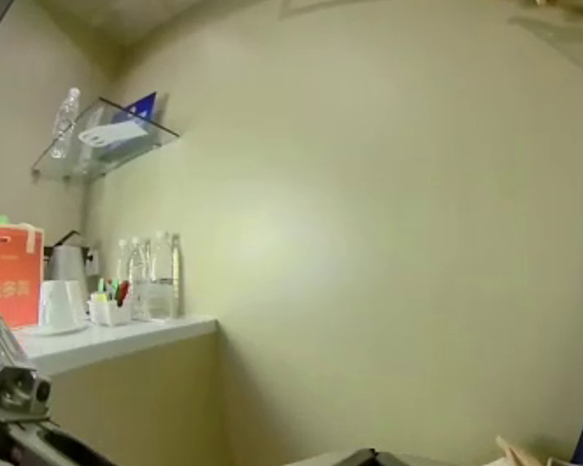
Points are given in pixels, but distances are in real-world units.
Distance between point [466, 405] and point [384, 237] please
Answer:
approximately 35.3 cm
Which one is less deep in the scene, point [384, 237] or point [240, 205]?
Answer:
point [384, 237]
How do point [261, 365] and point [482, 458] compare, which is closer to the camera?
Answer:
point [482, 458]
depth from camera for point [571, 351]
Answer:
approximately 25.8 cm
Which is closest to the camera between point [172, 319] and point [466, 405]?
Answer:
point [466, 405]
Calculate the distance from point [172, 319] to point [240, 205].
Answer:
approximately 30.5 cm
